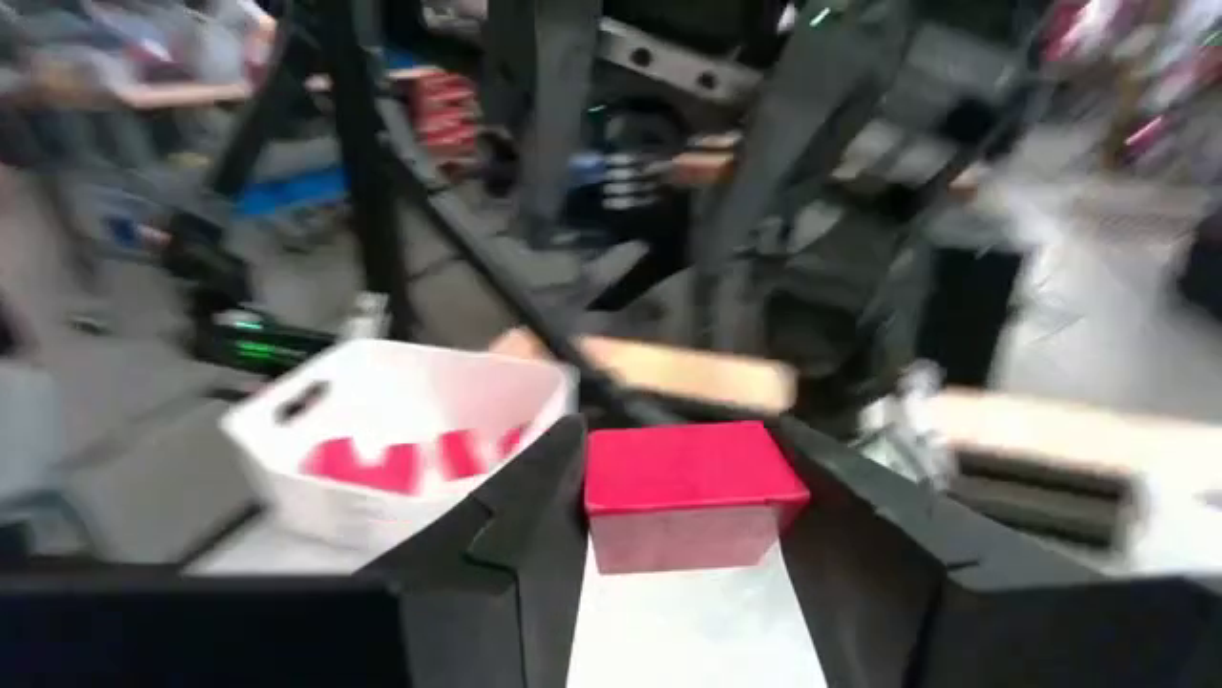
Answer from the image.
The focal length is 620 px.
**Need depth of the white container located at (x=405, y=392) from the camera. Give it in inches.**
19.3in

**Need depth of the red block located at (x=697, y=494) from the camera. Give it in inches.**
3.5in

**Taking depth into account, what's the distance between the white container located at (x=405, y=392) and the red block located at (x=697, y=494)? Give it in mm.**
438mm

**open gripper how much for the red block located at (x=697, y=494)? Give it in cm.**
3.1cm

